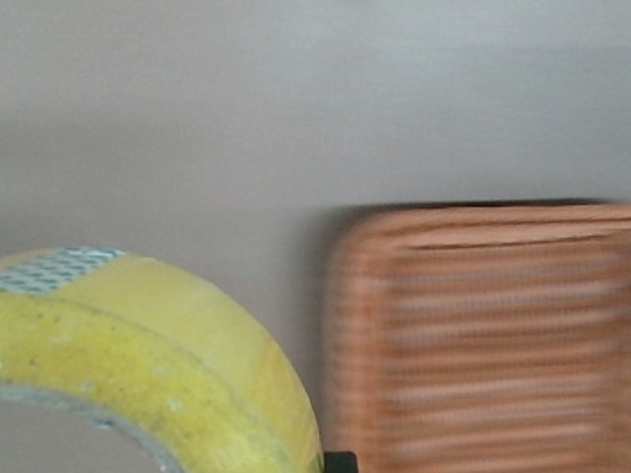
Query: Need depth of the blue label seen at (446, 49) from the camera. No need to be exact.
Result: Not in the image.
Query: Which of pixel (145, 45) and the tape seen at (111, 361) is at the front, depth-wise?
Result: The tape seen at (111, 361).
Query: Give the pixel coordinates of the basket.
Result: (521, 379)
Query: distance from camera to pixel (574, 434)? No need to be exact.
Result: 50 cm.
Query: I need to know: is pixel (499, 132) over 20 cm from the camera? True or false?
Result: True.
